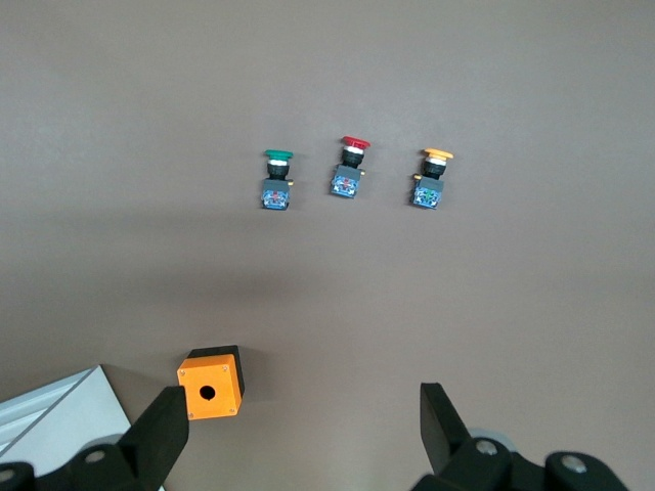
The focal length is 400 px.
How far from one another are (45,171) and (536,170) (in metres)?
0.68

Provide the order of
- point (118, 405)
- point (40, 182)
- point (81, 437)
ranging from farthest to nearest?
point (118, 405) > point (40, 182) > point (81, 437)

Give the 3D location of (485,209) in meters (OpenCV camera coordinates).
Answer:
(0.222, -0.054, 0.564)

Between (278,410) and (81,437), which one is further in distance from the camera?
(278,410)

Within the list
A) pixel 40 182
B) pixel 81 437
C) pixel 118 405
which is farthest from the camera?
pixel 118 405

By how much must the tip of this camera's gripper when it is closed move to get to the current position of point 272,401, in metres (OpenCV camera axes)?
(-0.078, 0.181, 0.451)

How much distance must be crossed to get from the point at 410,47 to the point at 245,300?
0.42 metres

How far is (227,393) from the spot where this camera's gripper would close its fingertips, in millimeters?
424

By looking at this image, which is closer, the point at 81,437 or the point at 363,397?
the point at 81,437

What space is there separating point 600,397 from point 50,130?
907 mm

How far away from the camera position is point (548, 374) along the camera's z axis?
617 millimetres

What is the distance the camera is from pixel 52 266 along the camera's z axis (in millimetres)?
565

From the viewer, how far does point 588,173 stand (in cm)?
55.7

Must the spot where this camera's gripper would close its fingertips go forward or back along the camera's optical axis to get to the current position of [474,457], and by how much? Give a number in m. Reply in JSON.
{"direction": "back", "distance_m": 0.063}

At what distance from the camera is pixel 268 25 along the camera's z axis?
0.51 meters

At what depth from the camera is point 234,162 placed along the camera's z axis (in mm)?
545

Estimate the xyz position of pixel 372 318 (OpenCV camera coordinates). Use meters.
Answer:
(0.063, 0.107, 0.592)

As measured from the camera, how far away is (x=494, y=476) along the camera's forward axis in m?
0.09

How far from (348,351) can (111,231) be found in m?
0.39

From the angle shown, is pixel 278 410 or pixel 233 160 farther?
pixel 278 410

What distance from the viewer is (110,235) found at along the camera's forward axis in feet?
1.83

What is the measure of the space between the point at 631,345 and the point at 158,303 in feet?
2.38

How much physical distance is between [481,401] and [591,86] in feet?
1.59

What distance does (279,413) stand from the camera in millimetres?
619

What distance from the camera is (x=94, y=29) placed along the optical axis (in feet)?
1.67

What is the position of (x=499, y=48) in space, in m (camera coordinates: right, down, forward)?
(0.226, -0.265, 0.523)

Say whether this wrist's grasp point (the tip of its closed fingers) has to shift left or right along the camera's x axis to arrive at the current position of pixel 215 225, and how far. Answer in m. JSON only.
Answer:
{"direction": "left", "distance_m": 0.151}
